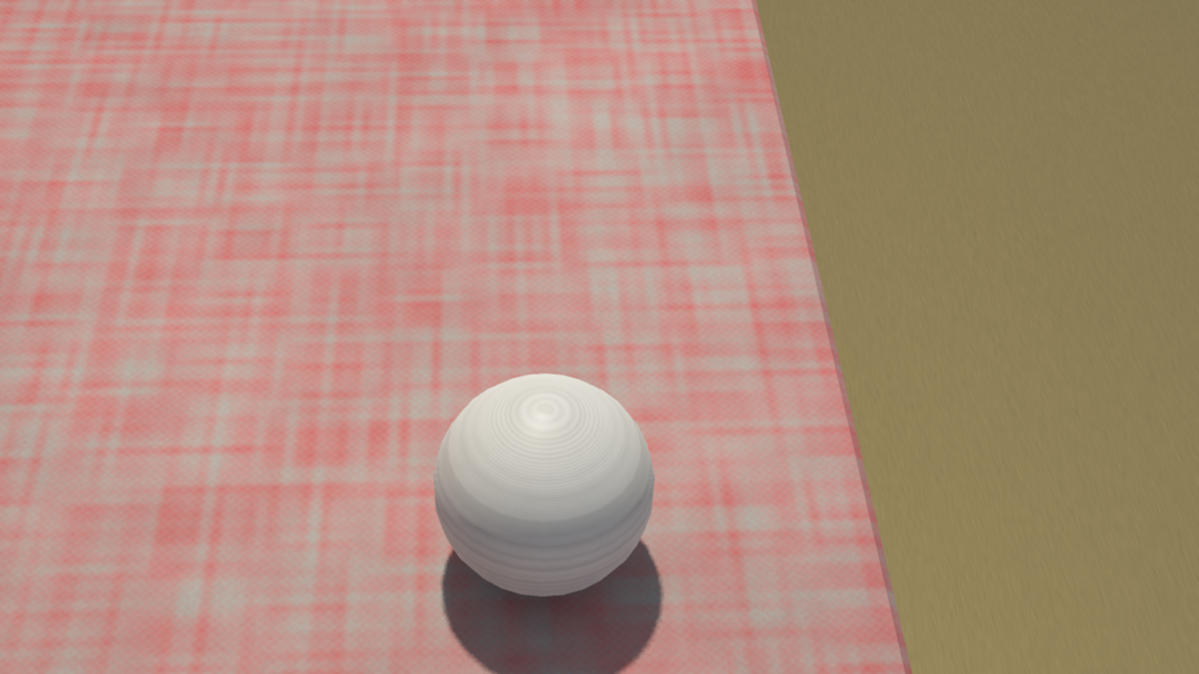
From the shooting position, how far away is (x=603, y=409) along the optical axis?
11.74 inches

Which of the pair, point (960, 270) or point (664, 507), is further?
point (960, 270)

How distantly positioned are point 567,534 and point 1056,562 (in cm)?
89.4

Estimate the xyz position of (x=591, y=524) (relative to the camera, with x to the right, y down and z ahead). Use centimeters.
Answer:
(-0.1, 3.4, 29.0)

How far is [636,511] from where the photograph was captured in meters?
0.297

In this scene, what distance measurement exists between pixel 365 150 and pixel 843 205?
100.8 centimetres

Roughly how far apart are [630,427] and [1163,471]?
3.184ft

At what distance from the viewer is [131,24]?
1.480 ft

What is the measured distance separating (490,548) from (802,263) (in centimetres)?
13.2

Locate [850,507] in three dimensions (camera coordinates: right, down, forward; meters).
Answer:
(0.053, 0.036, 0.334)

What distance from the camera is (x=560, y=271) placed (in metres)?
0.384

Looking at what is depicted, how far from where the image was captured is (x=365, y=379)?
35.6 centimetres

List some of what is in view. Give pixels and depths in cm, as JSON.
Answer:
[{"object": "ball", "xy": [543, 485], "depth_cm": 28.7}]

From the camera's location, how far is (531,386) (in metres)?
0.299

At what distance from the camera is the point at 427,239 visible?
1.281 ft

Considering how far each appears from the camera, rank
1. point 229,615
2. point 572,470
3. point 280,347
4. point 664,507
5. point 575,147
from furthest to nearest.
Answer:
point 575,147 > point 280,347 > point 664,507 > point 229,615 > point 572,470

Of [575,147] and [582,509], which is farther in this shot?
[575,147]

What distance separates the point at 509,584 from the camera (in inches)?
11.76
